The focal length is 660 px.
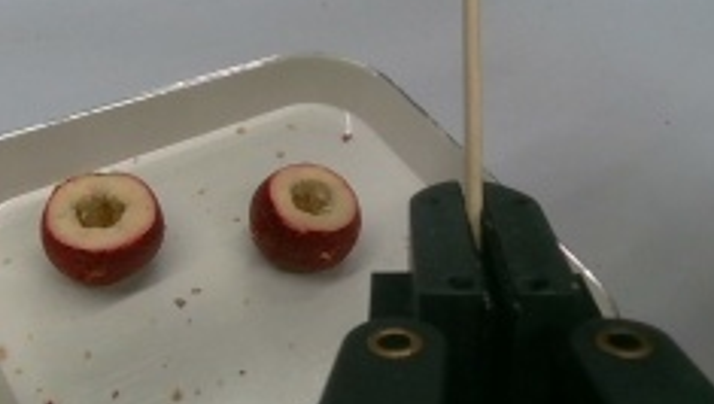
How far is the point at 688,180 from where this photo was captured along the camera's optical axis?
262 mm

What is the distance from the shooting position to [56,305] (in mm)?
172

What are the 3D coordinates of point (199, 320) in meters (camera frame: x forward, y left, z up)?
(0.176, 0.041, -0.031)

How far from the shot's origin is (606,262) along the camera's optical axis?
223 millimetres

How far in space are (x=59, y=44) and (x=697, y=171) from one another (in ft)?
0.832

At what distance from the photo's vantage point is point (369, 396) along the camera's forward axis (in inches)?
2.45

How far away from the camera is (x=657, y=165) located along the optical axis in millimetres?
265

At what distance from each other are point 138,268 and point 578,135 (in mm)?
181

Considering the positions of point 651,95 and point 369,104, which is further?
point 651,95

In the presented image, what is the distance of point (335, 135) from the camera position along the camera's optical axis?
23.3cm

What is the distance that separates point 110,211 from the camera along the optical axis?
0.589ft

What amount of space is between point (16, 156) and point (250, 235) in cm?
6.7

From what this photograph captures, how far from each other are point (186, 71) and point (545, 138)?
141 millimetres

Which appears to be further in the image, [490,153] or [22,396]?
[490,153]

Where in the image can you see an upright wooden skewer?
(475, 31)

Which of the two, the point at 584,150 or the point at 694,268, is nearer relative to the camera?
the point at 694,268

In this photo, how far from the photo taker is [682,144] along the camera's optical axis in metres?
0.278

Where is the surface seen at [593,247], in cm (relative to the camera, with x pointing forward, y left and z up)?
(22.6, -8.3, -1.6)
